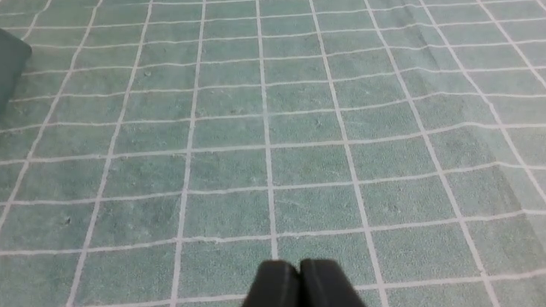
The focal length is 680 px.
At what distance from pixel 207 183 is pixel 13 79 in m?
0.17

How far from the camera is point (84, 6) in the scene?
610 millimetres

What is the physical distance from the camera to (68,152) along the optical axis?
420 millimetres

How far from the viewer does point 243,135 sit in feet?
1.40

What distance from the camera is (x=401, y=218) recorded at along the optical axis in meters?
0.35

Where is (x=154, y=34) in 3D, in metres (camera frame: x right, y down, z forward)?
(-0.097, -0.098, 0.554)

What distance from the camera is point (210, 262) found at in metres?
0.34

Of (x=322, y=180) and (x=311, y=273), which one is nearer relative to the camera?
(x=311, y=273)

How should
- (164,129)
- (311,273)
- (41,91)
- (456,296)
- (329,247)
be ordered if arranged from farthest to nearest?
(41,91)
(164,129)
(329,247)
(456,296)
(311,273)

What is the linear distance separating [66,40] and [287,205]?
28.3cm

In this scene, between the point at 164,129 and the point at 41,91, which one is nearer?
the point at 164,129

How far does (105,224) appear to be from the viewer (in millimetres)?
363

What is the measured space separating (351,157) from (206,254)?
0.11 metres

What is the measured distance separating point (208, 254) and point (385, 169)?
11.7 centimetres

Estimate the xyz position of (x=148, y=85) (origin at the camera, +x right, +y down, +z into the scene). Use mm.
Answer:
(-89, -49, 484)

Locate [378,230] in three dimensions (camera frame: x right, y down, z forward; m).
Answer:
(0.054, 0.039, 0.348)

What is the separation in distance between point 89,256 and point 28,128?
0.14 meters

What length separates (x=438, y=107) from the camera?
442mm

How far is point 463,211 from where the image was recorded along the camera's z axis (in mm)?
357

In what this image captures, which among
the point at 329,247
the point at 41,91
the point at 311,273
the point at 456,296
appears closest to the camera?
the point at 311,273

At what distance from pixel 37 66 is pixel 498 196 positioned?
34.8cm

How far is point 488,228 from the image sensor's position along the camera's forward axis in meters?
0.35

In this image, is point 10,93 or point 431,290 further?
point 10,93
